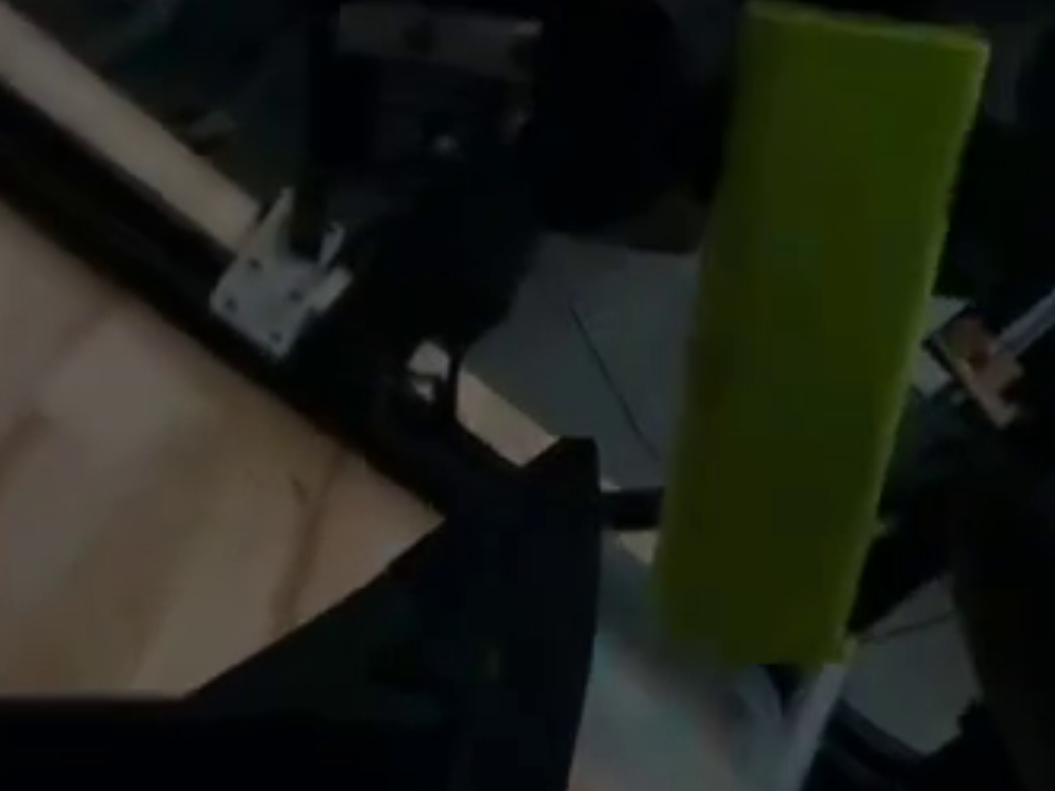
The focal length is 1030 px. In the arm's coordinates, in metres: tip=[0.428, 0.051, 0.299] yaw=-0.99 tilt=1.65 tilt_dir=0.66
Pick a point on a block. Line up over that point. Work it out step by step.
Block: at (815, 328)
Spot straight below the gripper: (772, 484)
Error right in the picture ~ -0.008 m, ignoring height (the point only appears right of the landing spot because of the viewpoint)
Error up in the picture ~ 0.005 m
Picture right, in the arm's axes = (cos(yaw), sin(yaw)) = (cos(-0.99), sin(-0.99)) = (0.549, -0.836)
Picture up, in the arm's axes = (-sin(yaw), cos(yaw)) = (0.836, 0.549)
Move = error right * picture right + error up * picture up = -0.008 * (0.549, -0.836) + 0.005 * (0.836, 0.549) = (0.000, 0.009) m
New position = tip + move = (0.428, 0.051) + (0.000, 0.009) = (0.428, 0.060) m
Distance to move = sqrt(0.000**2 + 0.009**2) = 0.009 m
Already lined up (within 0.02 m)? 0.009 < 0.02, so yes
